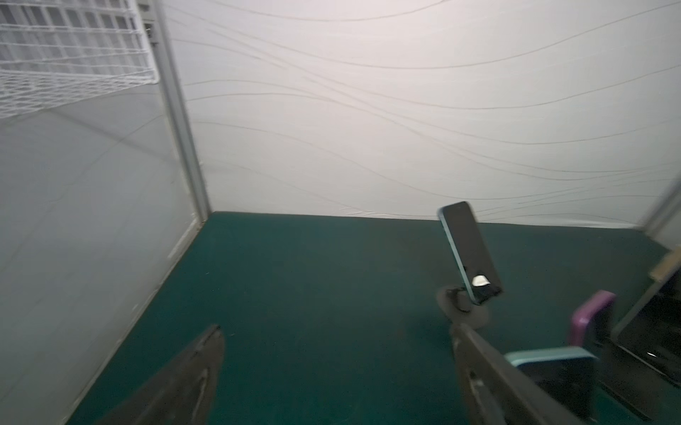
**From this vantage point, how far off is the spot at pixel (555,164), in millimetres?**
568 millimetres

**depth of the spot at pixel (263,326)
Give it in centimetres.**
37.6 centimetres

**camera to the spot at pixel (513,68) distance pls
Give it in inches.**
18.3 inches

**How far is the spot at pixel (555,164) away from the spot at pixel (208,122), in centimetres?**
80.9 centimetres

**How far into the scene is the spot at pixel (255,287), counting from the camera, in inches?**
17.1 inches

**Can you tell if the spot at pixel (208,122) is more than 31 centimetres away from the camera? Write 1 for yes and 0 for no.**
1

